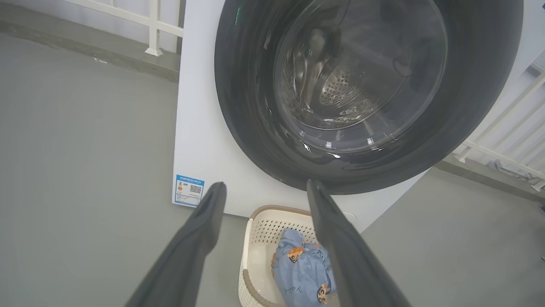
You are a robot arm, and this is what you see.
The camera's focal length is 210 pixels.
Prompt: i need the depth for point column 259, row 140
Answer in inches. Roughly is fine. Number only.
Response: 16

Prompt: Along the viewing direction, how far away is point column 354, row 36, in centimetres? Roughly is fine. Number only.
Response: 35

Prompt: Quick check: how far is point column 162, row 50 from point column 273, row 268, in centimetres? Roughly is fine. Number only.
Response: 128

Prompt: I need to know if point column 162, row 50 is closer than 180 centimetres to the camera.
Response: Yes

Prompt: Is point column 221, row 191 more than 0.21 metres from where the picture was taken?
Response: No

